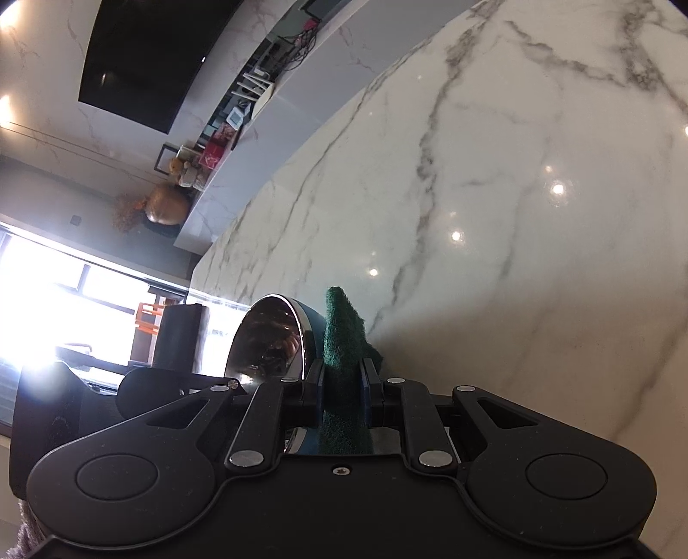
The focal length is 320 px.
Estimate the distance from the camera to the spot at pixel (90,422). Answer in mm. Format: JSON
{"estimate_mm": 146}
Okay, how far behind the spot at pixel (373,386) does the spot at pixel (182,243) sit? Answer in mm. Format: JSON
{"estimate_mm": 2467}
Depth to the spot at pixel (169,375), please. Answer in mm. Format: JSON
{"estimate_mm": 191}
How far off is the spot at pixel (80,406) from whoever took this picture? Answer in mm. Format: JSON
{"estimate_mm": 143}
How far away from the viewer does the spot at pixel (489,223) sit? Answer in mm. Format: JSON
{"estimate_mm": 192}
